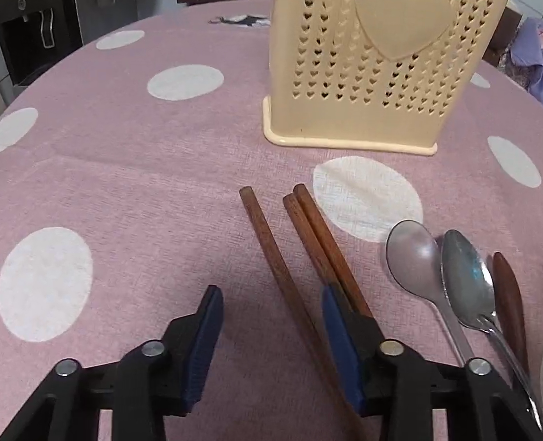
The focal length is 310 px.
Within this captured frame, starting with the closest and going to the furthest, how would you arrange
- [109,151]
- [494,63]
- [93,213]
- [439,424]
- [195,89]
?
[439,424] → [93,213] → [109,151] → [195,89] → [494,63]

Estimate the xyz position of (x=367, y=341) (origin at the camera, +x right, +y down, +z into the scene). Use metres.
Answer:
(0.029, 0.037, 0.083)

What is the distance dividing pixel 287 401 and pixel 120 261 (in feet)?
0.334

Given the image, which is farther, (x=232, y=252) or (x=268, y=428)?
(x=232, y=252)

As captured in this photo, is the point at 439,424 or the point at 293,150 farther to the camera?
the point at 293,150

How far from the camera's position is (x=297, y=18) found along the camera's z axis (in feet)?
0.414

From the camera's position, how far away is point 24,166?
174 mm

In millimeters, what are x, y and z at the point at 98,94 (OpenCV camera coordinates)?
(-162, -117, 232)

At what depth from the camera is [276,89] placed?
16.7 cm

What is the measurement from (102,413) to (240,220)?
118 millimetres

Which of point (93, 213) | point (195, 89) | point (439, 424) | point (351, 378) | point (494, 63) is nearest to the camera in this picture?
point (351, 378)

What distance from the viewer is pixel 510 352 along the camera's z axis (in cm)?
11.0

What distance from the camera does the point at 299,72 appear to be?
0.513 feet

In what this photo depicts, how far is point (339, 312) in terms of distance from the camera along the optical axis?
0.100 meters

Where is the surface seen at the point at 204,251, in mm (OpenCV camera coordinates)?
(-33, 15, 146)

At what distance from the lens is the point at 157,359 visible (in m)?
0.075

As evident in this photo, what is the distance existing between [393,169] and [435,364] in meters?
0.145

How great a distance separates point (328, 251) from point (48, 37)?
794 mm

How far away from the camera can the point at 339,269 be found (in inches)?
5.47

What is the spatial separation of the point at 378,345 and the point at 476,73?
473mm

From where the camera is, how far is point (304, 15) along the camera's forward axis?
0.416 ft

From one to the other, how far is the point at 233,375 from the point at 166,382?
0.049 metres

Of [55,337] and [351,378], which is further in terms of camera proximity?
[55,337]
